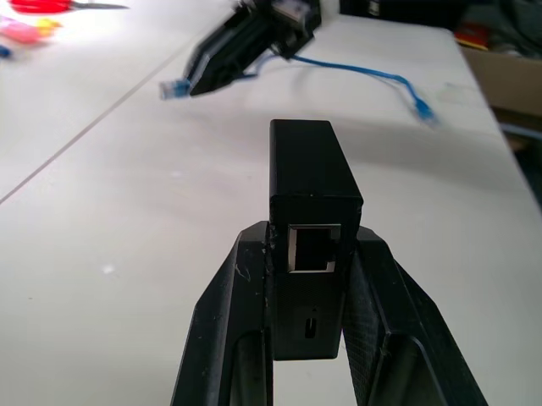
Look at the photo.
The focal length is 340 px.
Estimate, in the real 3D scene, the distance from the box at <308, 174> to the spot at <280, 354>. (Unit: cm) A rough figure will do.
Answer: The distance is about 5 cm.
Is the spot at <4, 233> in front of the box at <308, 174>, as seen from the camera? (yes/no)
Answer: no
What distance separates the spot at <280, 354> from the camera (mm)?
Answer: Somewhere near 92 mm.
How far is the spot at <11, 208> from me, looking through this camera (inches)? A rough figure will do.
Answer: Depth: 9 in.
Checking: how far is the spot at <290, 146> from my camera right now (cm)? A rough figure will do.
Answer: Somewhere near 9 cm.
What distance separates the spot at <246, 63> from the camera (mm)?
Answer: Maybe 233 mm.
